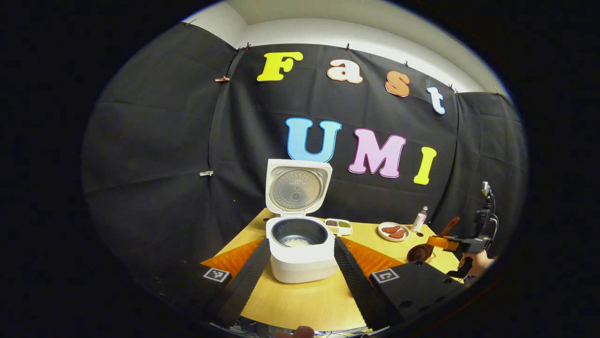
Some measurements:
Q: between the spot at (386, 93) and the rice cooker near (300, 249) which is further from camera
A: the spot at (386, 93)
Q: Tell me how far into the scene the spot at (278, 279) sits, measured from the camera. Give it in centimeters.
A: 34.2 centimeters
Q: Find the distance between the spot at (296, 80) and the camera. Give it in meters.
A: 0.774 meters
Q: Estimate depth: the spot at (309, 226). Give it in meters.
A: 0.559 meters
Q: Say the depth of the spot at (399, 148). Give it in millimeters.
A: 791 millimeters
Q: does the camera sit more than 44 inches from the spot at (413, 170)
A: no
